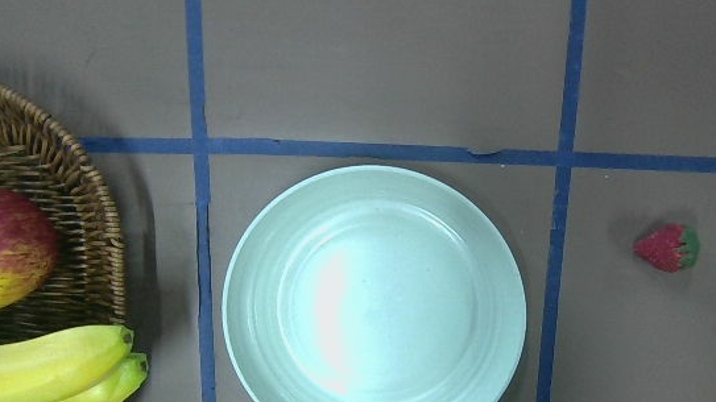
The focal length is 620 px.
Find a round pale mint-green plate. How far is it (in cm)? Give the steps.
Location: (376, 306)
Endpoints: (223, 313), (525, 313)
Span in pixels = 525 - 223 = 302 px
Physical span: about 19.7 cm
Distance = focal length * physical span / span in pixels = 620 * 19.7 / 302 = 40.4 cm
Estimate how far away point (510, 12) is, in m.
0.38
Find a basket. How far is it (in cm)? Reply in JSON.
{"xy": [41, 161], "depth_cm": 39.6}
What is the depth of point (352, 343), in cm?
42.4
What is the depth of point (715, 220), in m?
0.41
